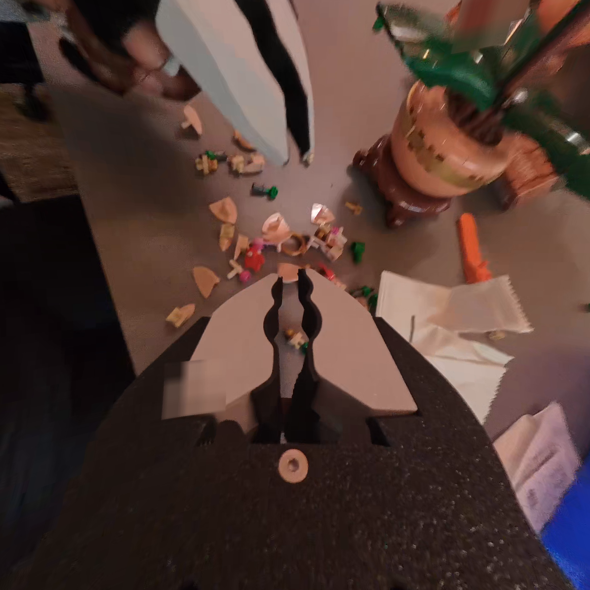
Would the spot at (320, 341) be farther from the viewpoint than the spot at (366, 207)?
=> no
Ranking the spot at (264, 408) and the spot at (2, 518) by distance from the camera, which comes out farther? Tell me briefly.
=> It would be the spot at (2, 518).
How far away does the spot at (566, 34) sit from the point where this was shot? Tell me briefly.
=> Maybe 11.1 cm.
